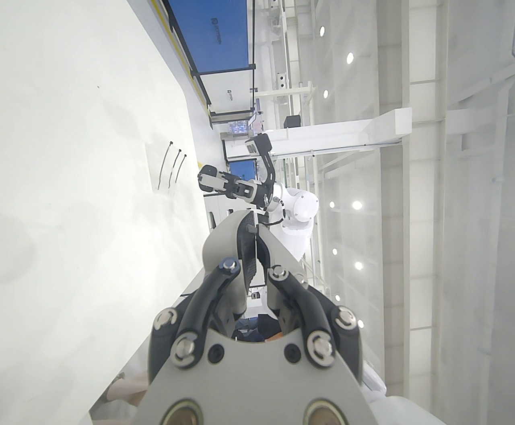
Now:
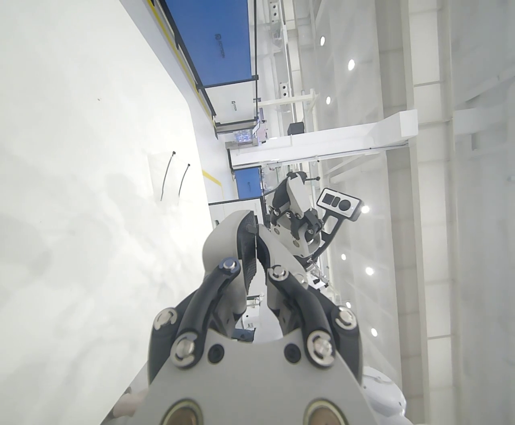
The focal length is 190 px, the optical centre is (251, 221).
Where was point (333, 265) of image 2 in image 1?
[324, 259]
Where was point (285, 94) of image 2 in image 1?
[282, 85]
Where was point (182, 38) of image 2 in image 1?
[176, 20]
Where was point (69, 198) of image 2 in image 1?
[71, 186]
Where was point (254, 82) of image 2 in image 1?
[251, 71]
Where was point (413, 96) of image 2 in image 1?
[408, 94]
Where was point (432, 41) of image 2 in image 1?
[431, 39]
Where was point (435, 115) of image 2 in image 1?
[429, 114]
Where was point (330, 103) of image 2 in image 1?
[327, 97]
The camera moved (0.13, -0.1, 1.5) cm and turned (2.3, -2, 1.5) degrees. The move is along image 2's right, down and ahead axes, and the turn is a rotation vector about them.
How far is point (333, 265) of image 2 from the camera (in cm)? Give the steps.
In image 1: (324, 259)
Lens distortion: small
With the camera's turn undone = (324, 259) rotated by (-2.3, 2, -1.5) degrees = (334, 266)
Disparity in x = 334 − 333 = 1 px, too small to triangulate
Depth by eye ≈ 479.9 cm
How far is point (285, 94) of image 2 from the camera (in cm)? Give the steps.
In image 1: (282, 85)
Lens distortion: small
With the camera's turn undone = (282, 85) rotated by (-2.3, 2, -1.5) degrees = (284, 95)
Disparity in x = 284 − 285 = -1 px, too small to triangulate
Depth by eye ≈ 399.4 cm
